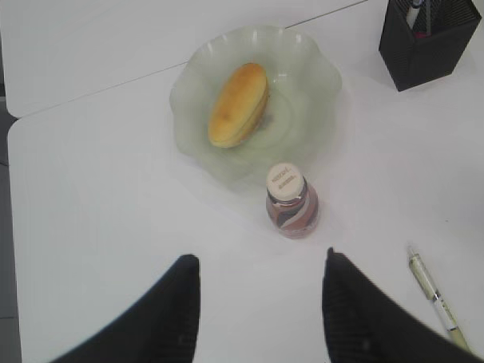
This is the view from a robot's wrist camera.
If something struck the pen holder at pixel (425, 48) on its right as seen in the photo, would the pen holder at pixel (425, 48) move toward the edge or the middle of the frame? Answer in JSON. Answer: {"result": "the middle"}
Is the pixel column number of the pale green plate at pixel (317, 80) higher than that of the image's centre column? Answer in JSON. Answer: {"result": "yes"}
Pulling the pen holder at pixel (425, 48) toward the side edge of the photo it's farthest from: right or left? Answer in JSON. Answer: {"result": "left"}
